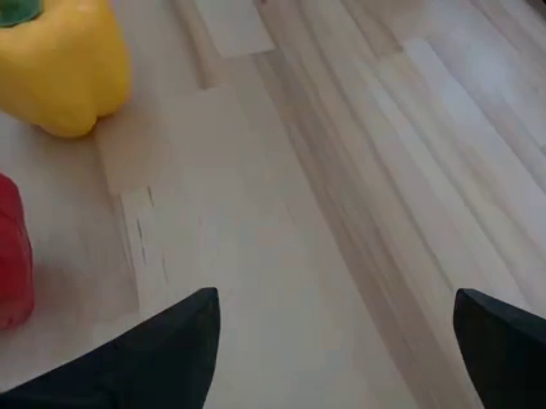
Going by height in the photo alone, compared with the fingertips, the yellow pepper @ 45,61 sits higher.
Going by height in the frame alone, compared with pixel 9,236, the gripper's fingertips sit lower.
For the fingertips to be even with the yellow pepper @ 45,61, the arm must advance 121 mm.
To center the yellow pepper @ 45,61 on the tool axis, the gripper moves 134 mm left and 63 mm up.
